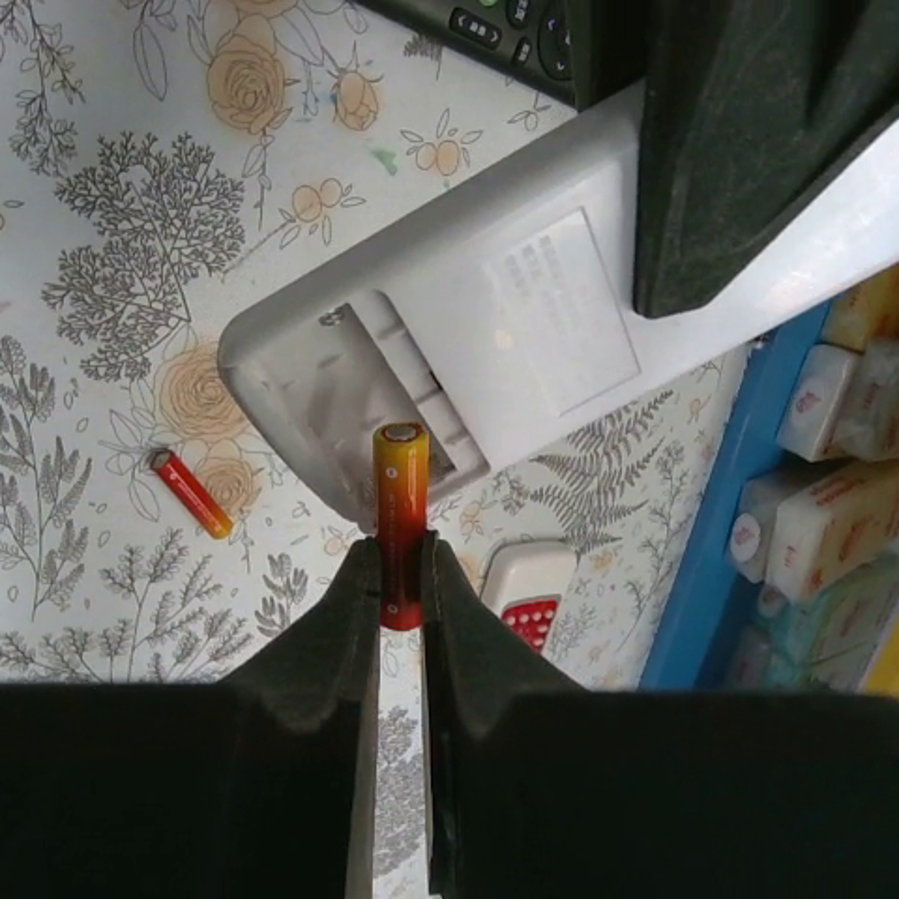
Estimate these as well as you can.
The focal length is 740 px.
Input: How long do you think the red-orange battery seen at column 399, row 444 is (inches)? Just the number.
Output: 1.6
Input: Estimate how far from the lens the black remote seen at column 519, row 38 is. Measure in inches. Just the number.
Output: 10.4
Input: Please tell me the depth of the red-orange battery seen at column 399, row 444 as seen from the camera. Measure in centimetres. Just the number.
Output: 12.9
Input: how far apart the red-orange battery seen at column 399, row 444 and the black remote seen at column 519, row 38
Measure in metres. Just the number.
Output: 0.205
